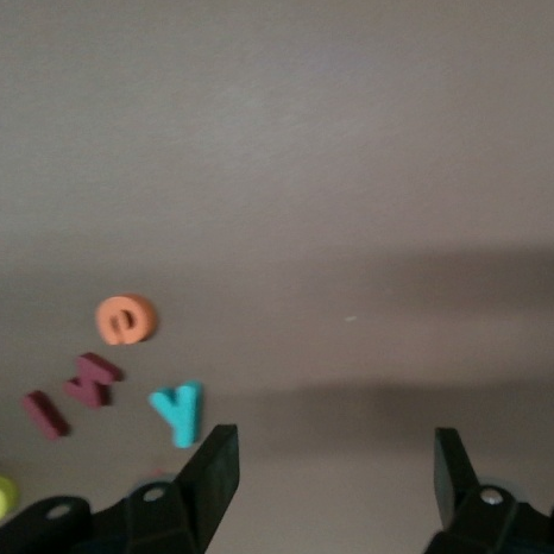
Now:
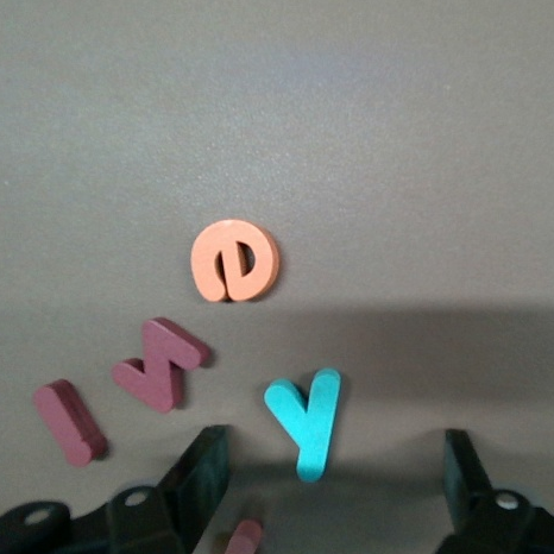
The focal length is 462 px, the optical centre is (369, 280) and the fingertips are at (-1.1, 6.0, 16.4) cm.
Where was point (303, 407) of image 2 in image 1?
[173, 404]
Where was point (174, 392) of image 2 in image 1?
[98, 397]
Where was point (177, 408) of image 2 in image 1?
[102, 405]
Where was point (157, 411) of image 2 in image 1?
[91, 408]
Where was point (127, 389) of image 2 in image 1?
[73, 396]
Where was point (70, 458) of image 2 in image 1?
[46, 436]
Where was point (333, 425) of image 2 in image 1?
[194, 414]
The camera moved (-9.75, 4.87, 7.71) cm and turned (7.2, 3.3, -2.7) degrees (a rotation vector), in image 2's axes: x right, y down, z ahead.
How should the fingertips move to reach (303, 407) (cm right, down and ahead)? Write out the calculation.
Same point in image 1: (173, 404)
Lens distortion: small
Without the rotation = (173, 404) rotated by (-7.2, -3.3, 2.7) degrees = (124, 462)
Shift in x = 124 - 303 = -179 px
Pixels from centre = 124 - 369 = -245 px
Depth = (focal length × move right - pixels from centre × move ahead) / shift = (462 × (-9.75) - (-245) × 7.71) / (-179) = (-4504.5 - (-1888.95)) / (-179) = -2615.55 / (-179) = 14.6 cm
Right of the camera = (x - centre x) × depth / focal length = (303 - 369) × 14.6 / 462 = -2.1 cm
Down from the camera = (y - centre y) × depth / focal length = (407 - 280) × 14.6 / 462 = 4.0 cm
From the fingertips = (right, down, depth) - fingertips = (-2.1, 4.0, 14.6) - (-1.1, 6.0, 16.4) = (-1.0, -2.0, -1.8) cm
Would the fingertips close on that exact spot? no
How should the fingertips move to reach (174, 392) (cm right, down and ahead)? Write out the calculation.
Same point in image 1: (98, 397)
Lens distortion: small
Without the rotation = (98, 397) rotated by (-7.2, -3.3, 2.7) degrees = (42, 452)
Shift in x = 42 - 174 = -132 px
Pixels from centre = 42 - 369 = -327 px
Depth = (focal length × move right - pixels from centre × move ahead) / shift = (462 × (-9.75) - (-327) × 7.71) / (-132) = (-4504.5 - (-2521.17)) / (-132) = -1983.33 / (-132) = 15.0 cm
Right of the camera = (x - centre x) × depth / focal length = (174 - 369) × 15.0 / 462 = -6.3 cm
Down from the camera = (y - centre y) × depth / focal length = (392 - 280) × 15.0 / 462 = 3.6 cm
From the fingertips = (right, down, depth) - fingertips = (-6.3, 3.6, 15.0) - (-1.1, 6.0, 16.4) = (-5.2, -2.4, -1.4) cm
Would the fingertips close on that exact spot? no
